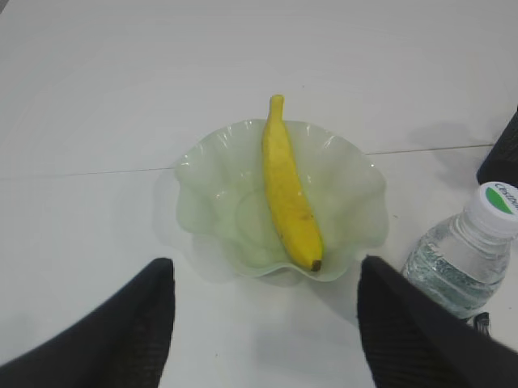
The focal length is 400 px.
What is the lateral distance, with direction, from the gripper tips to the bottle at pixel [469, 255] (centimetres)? right 13.1 cm
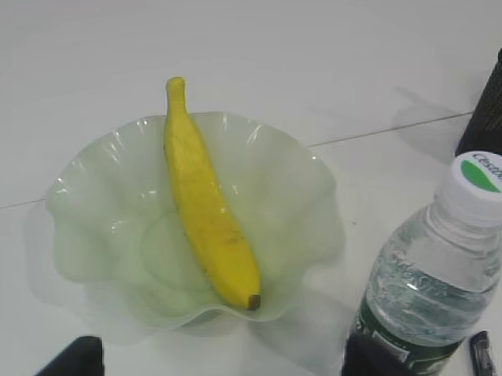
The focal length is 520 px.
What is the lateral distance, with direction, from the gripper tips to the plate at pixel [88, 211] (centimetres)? left 10.1 cm
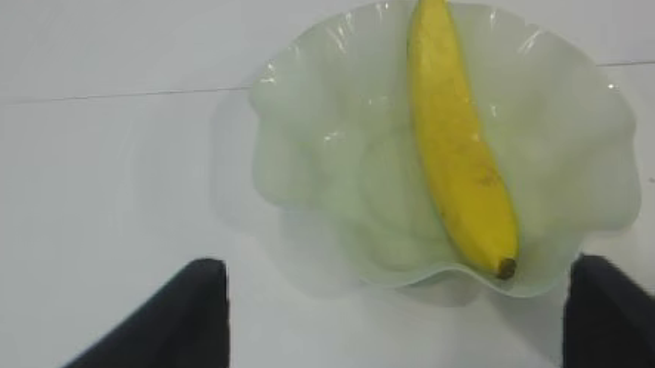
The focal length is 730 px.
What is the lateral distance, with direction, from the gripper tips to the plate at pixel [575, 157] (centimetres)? right 10.9 cm
